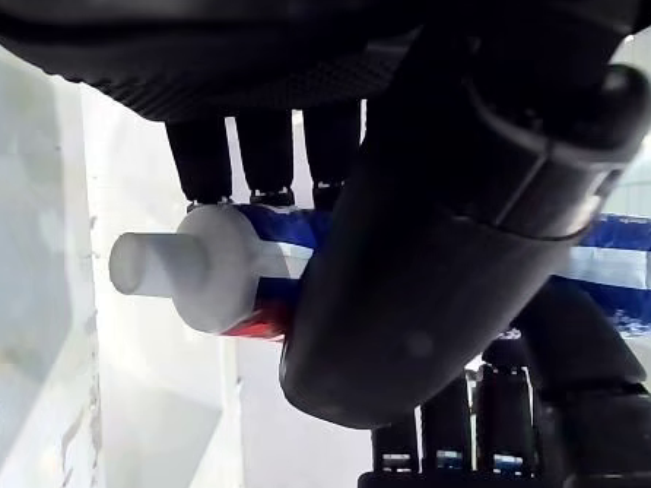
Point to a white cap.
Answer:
[177,263]

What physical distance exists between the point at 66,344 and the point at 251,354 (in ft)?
1.532

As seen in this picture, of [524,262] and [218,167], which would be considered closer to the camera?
[524,262]

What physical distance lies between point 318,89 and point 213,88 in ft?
0.052

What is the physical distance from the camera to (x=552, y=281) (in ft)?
0.342

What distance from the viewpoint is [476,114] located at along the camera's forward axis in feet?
0.137

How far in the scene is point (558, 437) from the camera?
0.277 ft

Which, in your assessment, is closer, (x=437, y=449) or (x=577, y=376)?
(x=577, y=376)

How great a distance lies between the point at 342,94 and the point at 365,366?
0.042 m

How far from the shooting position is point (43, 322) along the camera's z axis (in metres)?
0.167

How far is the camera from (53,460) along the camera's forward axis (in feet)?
0.557

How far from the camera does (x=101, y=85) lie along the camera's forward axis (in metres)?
0.065

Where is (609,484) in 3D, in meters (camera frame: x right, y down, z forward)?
(0.047, 0.040, 0.074)

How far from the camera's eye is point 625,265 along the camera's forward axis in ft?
0.360

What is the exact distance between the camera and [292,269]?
89 millimetres

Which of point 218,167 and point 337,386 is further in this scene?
point 218,167

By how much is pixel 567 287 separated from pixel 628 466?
1.57 inches

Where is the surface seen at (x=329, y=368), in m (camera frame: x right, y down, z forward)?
(0.000, 0.019, 0.066)
